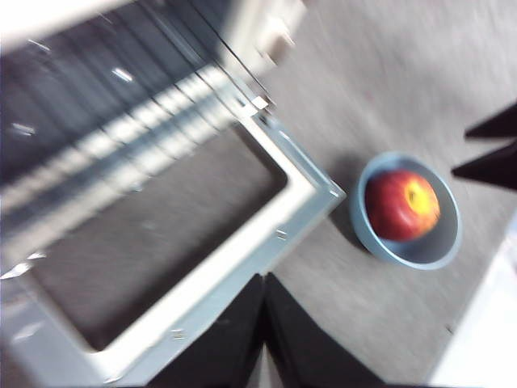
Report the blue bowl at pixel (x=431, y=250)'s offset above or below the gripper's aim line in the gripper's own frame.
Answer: Down by 11.9 cm.
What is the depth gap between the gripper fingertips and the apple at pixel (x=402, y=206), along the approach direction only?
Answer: Roughly 23.5 cm.
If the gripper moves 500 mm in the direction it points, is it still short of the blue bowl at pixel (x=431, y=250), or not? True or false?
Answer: False.
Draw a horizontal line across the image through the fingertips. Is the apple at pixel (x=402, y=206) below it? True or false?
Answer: False.
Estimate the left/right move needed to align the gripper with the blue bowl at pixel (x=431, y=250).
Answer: Right by 17.4 cm.
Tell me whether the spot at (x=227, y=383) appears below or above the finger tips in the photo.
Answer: Below.
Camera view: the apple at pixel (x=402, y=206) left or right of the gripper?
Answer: Right.
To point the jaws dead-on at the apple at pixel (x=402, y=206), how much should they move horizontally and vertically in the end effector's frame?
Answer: Right by 13.7 cm, down by 6.9 cm.
